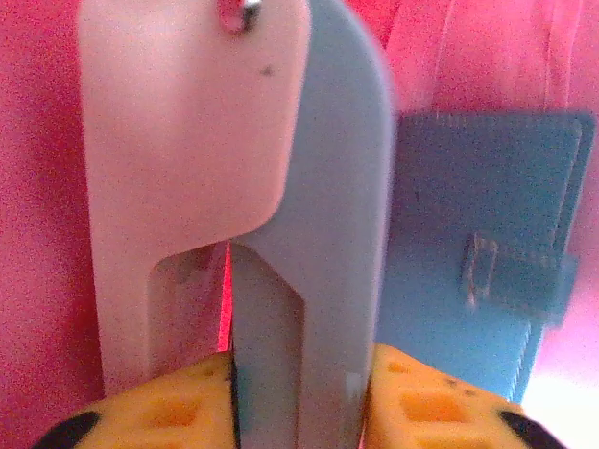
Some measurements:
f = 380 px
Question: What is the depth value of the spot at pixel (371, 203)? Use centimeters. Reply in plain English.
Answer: I'd say 6.1 cm.

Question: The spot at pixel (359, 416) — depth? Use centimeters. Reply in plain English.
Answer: Maybe 6.9 cm.

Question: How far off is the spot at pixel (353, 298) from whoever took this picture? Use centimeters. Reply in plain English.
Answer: Roughly 6.6 cm.

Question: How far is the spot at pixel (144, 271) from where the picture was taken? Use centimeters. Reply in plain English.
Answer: Looks like 6.9 cm.

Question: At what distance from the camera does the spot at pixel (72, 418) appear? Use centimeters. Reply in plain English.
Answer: About 6.1 cm from the camera.

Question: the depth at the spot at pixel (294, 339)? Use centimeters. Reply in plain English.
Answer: Depth: 7.3 cm.

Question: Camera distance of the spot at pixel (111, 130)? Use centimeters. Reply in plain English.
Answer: Looks like 6.2 cm.

